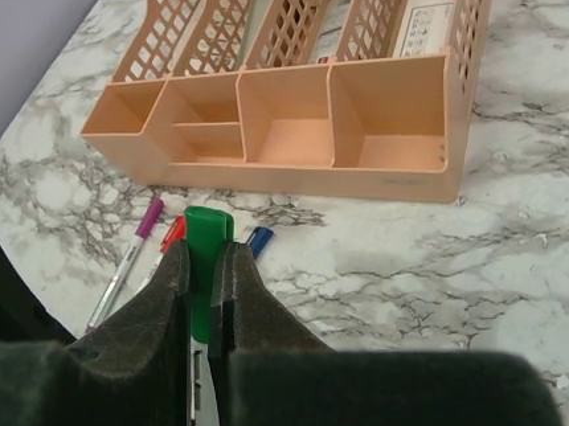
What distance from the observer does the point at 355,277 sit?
390 millimetres

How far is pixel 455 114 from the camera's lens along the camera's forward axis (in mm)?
369

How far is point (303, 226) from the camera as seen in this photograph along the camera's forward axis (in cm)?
43.0

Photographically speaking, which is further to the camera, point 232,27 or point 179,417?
point 232,27

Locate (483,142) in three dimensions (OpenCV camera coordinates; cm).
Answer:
(14.9, -5.4, 40.4)

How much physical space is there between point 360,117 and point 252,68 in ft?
0.323

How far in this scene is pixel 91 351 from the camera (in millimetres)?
72

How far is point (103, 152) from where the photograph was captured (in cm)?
49.2

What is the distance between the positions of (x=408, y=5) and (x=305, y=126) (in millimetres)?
138

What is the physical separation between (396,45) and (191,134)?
19.3 centimetres

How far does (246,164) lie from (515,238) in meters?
0.205

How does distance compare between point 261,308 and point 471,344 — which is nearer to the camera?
point 261,308

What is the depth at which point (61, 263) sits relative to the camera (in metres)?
0.527

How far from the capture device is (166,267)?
117 mm

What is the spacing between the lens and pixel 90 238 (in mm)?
527

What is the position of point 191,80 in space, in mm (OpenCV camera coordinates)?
(-82, -116, 446)

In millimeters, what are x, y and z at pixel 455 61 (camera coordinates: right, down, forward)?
(116, -103, 360)

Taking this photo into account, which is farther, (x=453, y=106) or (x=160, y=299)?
(x=453, y=106)

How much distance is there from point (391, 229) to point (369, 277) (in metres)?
0.040

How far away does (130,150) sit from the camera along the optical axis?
1.536ft

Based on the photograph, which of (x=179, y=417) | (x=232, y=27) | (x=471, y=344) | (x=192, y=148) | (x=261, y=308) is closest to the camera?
(x=179, y=417)

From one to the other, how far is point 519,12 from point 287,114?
0.214m

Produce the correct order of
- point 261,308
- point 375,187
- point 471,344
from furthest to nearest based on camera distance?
point 375,187 → point 471,344 → point 261,308
